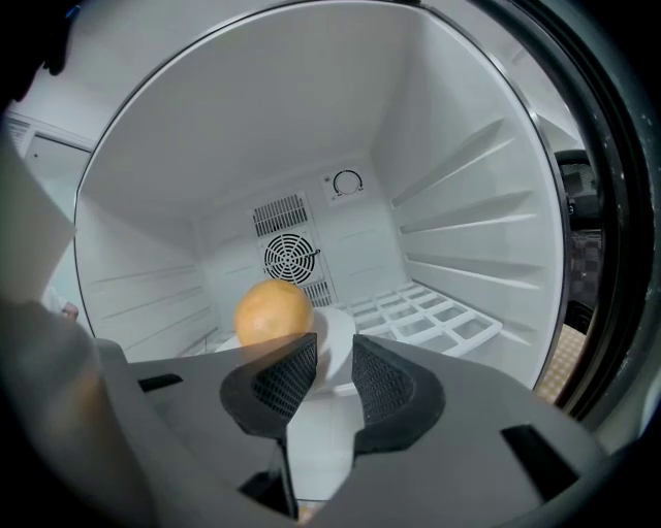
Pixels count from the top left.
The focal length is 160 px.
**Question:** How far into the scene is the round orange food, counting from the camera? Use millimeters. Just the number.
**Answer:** 113

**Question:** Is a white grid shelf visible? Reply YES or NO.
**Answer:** YES.

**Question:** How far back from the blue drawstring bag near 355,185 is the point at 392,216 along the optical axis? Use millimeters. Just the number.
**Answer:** No blue drawstring bag visible.

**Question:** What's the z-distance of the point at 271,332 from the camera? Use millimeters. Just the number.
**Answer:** 108

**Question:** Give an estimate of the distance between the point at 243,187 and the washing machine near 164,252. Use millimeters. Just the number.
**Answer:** No washing machine in view.

